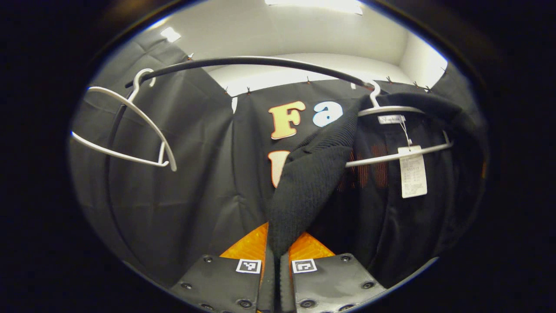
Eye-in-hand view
From the camera's point of view, which is nearer: pixel (231, 133) or pixel (301, 68)? Reply in plain English.
Between pixel (231, 133) and pixel (301, 68), the one that comes first in depth is pixel (301, 68).
What's the depth to pixel (216, 228)? I need it in centimeters. Reply in plain English.
Relative to the camera, pixel (216, 228) sits at a depth of 72.2 cm.
what depth is pixel (165, 161) at
I need it in centimeters. Reply in plain English.
The z-distance from the camera to pixel (165, 161) is 52.7 cm.
Which sits closer to the camera, pixel (226, 116) or pixel (319, 257), in this frame? Reply in plain English.
Of pixel (319, 257) and pixel (226, 116), the one nearer the lens is pixel (319, 257).
What's the z-distance of pixel (193, 241) from the camera? I need it in centimeters. Reply in plain English.
In camera coordinates, pixel (193, 241) has a depth of 53.4 cm.
How distant is pixel (301, 68) from pixel (231, 133)? I need it in centimeters. Reply in plain English.
A string stretched from pixel (231, 133) to pixel (301, 68) would measure 107.4 cm.
Estimate the real-world distance between pixel (226, 116) and pixel (165, 161). I need it in centimeters. Reply in plain English.
Between pixel (226, 116) and pixel (165, 161), the distance is 80.6 cm.
